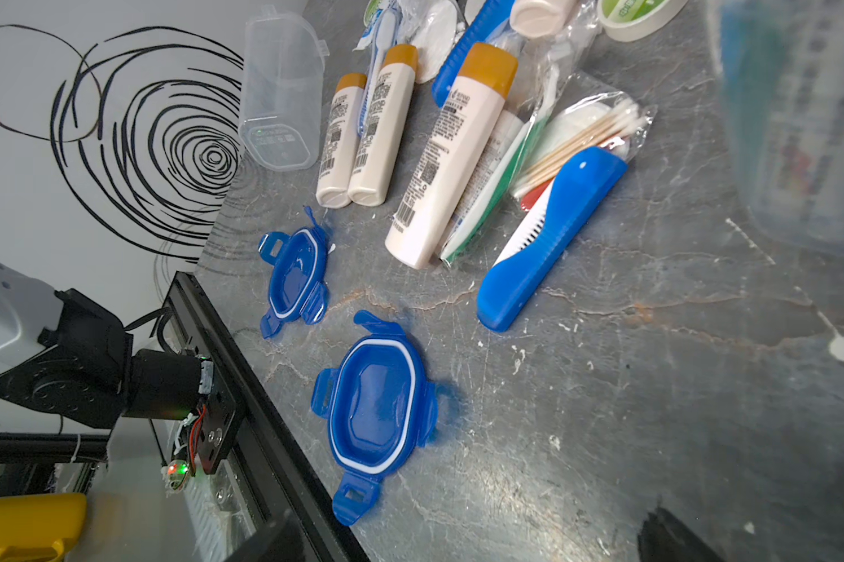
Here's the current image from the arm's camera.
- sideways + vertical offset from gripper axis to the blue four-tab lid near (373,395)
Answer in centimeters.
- Shift 6.7 cm to the left and 6.7 cm down.
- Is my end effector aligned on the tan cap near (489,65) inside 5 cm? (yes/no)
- No.
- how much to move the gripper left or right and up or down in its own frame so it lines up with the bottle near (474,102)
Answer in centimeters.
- To line the gripper up with the bottle near (474,102) in its own frame, it should move 0.1 cm to the left and 9.2 cm up.
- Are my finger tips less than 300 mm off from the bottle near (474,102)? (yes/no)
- Yes.
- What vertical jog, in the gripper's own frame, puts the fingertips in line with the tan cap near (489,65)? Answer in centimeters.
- The up/down offset of the tan cap near (489,65) from the tool axis, in the gripper's own frame, is 10.8 cm up.
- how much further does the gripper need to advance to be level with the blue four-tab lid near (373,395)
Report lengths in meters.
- 0.135 m in the pointing direction.
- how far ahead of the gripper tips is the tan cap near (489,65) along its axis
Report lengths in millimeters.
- Approximately 168 mm.
